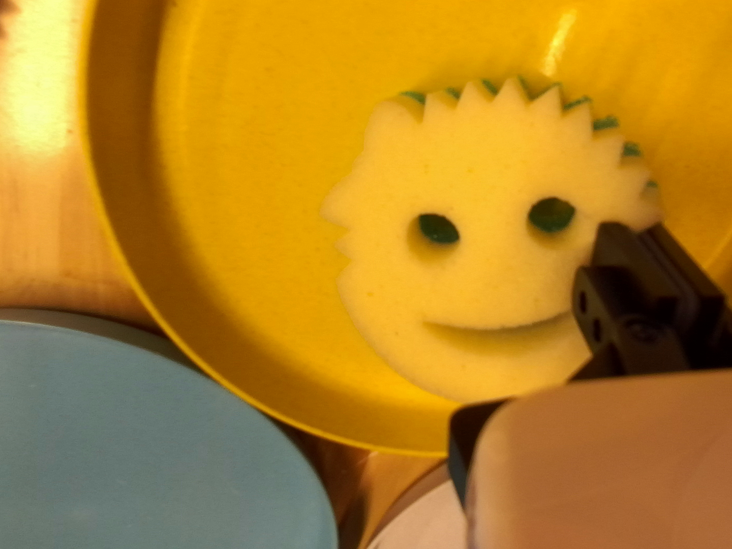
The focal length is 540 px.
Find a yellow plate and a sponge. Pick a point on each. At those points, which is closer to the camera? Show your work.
Yellow plate: pixel (233, 183), depth ≈ 19.3 cm
Sponge: pixel (477, 264), depth ≈ 15.9 cm
Depths: 15.9 < 19.3
Answer: sponge
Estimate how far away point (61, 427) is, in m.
0.24
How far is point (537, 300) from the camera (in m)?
0.16
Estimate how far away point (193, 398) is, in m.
0.23
